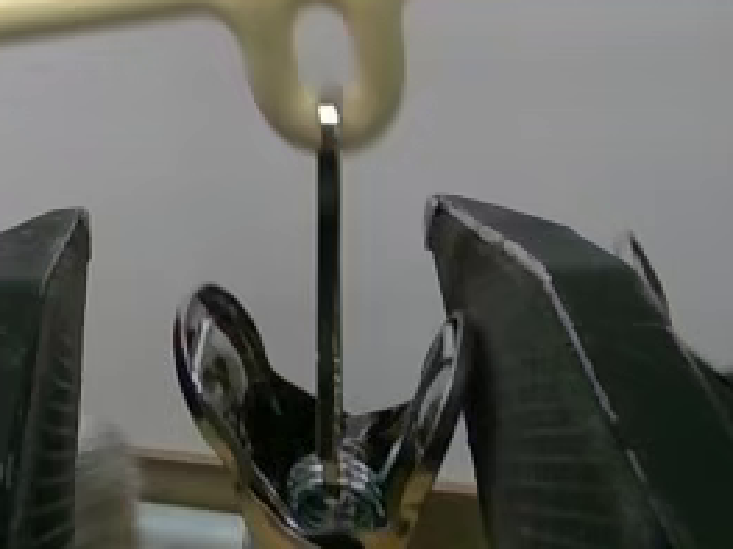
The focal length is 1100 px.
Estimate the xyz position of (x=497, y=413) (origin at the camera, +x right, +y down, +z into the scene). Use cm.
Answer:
(1.0, 1.1, 9.2)

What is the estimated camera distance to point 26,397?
0.070m

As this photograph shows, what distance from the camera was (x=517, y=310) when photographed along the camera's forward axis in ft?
0.289

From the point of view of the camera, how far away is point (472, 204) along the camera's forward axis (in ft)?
0.349

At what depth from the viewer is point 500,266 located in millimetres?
92

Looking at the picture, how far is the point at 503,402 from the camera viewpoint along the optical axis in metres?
0.091

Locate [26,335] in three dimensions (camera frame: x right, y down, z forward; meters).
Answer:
(-0.023, 0.004, 0.074)

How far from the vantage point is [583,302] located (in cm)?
8.1

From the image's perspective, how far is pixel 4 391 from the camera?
69 millimetres

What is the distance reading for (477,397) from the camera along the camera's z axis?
0.099 meters

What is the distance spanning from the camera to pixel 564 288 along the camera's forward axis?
8.2 centimetres
